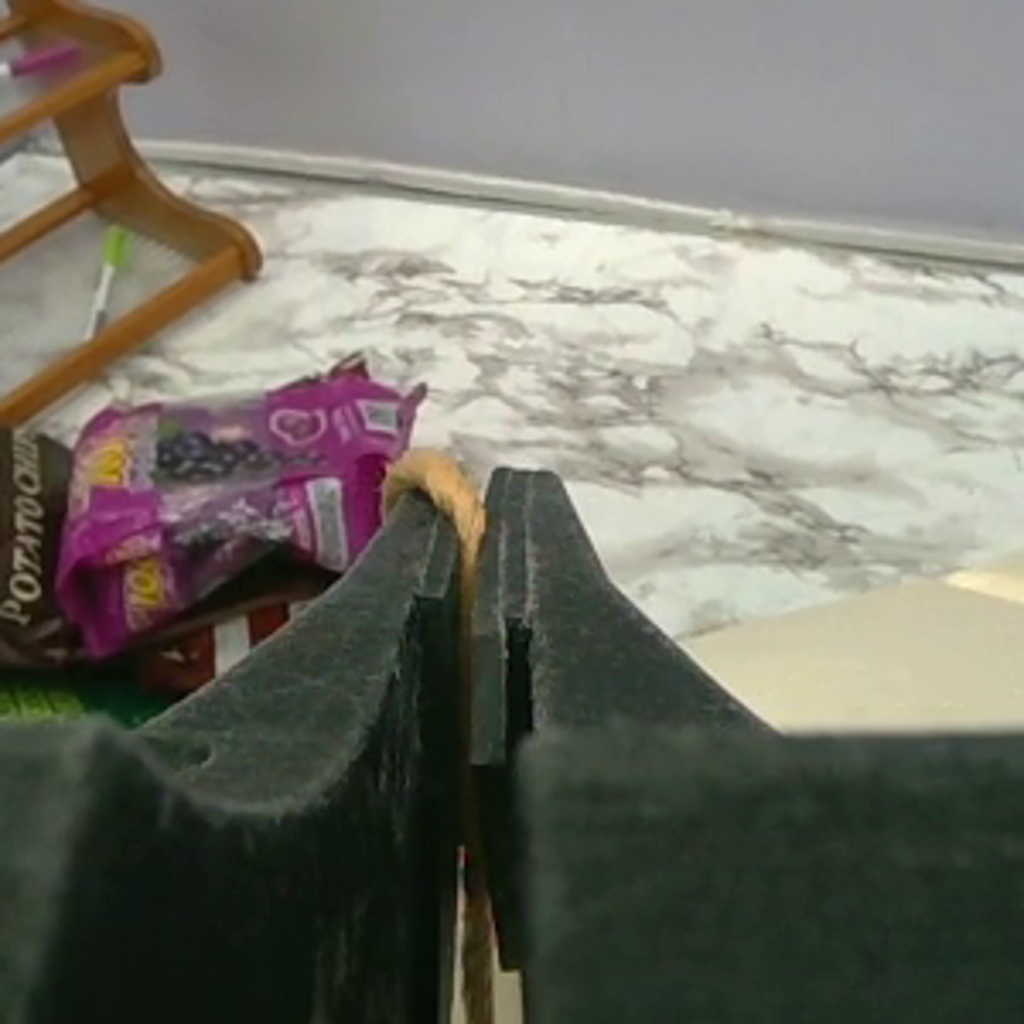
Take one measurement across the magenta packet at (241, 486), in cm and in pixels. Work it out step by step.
Actual span ≈ 15.3 cm
Edges: (62, 547), (409, 431)
Span in the image = √((409 - 62)² + (547 - 431)²) = 366 px
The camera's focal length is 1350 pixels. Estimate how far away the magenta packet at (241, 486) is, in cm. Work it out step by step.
Distance from the camera = focal length · actual span / span in the image = 1350 · 15.3 / 366 = 56.4 cm
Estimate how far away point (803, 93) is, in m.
0.808
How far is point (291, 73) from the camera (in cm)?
96.4
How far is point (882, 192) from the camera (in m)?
0.829
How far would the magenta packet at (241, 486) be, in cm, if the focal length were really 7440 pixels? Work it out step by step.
Distance from the camera = focal length · actual span / span in the image = 7440 · 15.3 / 366 = 311.0 cm
